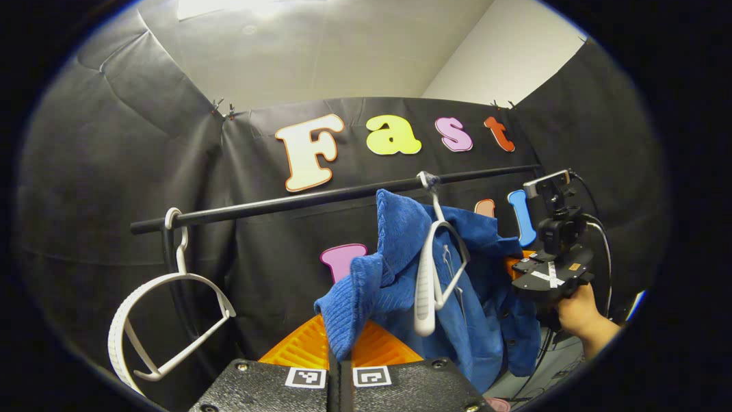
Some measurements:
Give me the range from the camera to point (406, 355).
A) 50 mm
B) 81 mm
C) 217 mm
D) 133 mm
B)

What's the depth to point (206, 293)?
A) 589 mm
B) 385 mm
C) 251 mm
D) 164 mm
B)

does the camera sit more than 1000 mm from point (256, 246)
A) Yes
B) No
B)

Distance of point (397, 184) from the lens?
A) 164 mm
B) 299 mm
B)

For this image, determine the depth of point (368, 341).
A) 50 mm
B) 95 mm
B)

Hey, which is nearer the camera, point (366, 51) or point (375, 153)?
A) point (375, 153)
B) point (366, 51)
A)

